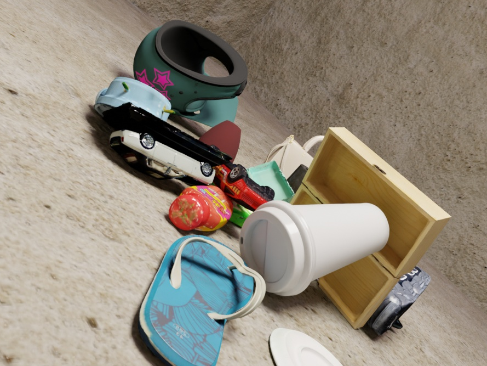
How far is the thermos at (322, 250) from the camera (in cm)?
74.4
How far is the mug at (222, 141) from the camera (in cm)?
104.7
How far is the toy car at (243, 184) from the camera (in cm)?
83.8
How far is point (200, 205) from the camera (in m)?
0.700
